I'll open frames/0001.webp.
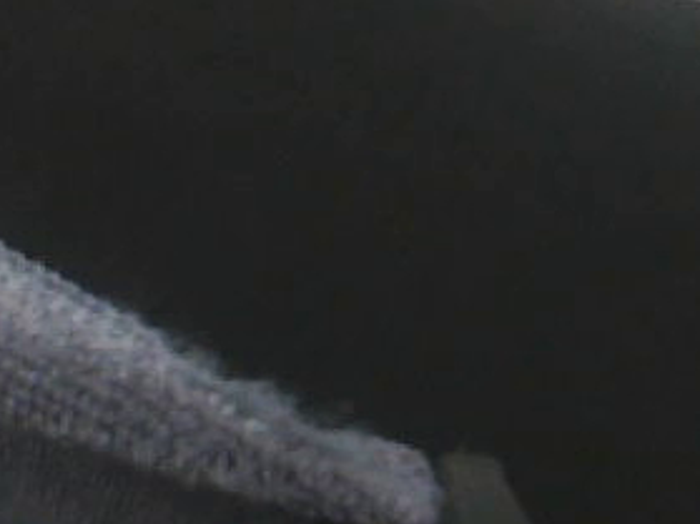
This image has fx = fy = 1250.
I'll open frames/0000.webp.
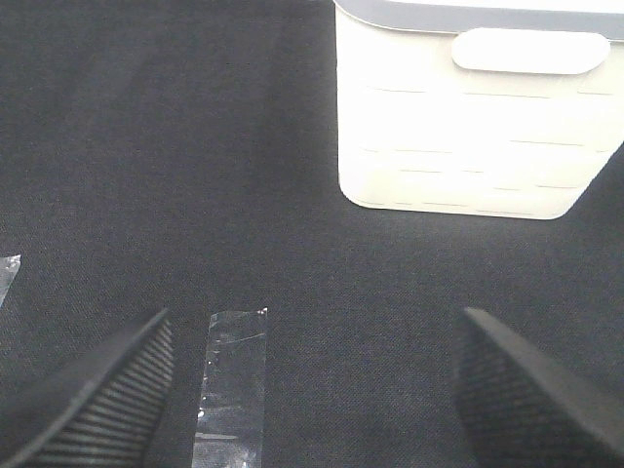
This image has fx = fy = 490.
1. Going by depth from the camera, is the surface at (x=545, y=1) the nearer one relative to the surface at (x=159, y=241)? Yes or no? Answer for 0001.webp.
No.
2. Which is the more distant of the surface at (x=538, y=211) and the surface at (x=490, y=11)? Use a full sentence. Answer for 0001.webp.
In terms of distance to the camera, between the surface at (x=538, y=211) and the surface at (x=490, y=11) the larger belongs to the surface at (x=490, y=11).
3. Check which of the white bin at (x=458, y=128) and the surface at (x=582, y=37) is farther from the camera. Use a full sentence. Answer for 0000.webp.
Looking at the white bin at (x=458, y=128) and the surface at (x=582, y=37), the one further back is the white bin at (x=458, y=128).
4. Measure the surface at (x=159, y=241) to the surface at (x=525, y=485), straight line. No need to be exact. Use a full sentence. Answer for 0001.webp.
The surface at (x=525, y=485) lies at a distance from the surface at (x=159, y=241) of about 19 centimetres.
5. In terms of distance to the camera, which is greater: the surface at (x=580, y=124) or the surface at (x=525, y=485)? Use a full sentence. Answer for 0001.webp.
Seen from the camera, of the surface at (x=580, y=124) and the surface at (x=525, y=485) the further one is the surface at (x=580, y=124).
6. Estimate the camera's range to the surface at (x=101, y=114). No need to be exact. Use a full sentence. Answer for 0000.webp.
The scene depth at the surface at (x=101, y=114) is 51 centimetres.
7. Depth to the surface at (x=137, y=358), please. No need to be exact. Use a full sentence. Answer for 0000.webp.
The surface at (x=137, y=358) sits 10 centimetres from the camera.
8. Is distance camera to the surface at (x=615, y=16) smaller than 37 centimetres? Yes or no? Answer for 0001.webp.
No.
